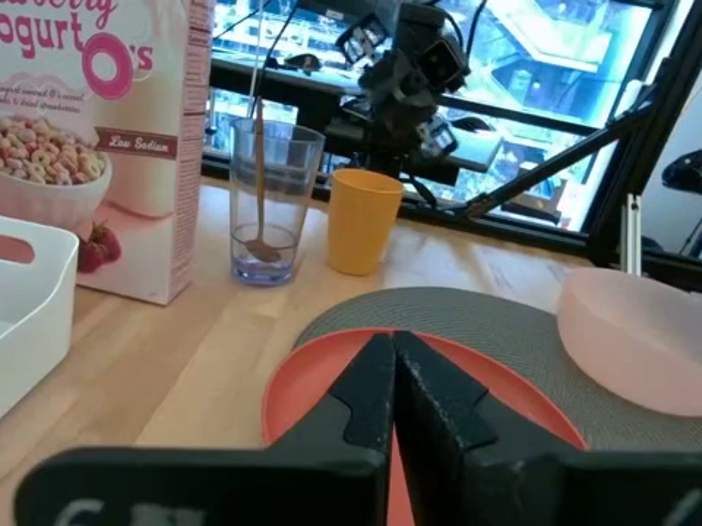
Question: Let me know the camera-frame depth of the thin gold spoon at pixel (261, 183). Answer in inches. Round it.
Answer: roughly 16 inches

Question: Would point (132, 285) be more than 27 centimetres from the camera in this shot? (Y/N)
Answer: Y

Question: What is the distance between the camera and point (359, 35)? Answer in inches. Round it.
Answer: roughly 21 inches

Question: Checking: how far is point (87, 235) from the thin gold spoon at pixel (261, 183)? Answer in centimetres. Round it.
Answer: roughly 15 centimetres

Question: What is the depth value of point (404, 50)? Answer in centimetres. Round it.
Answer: roughly 57 centimetres

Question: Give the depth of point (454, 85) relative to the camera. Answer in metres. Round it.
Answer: roughly 0.58 metres

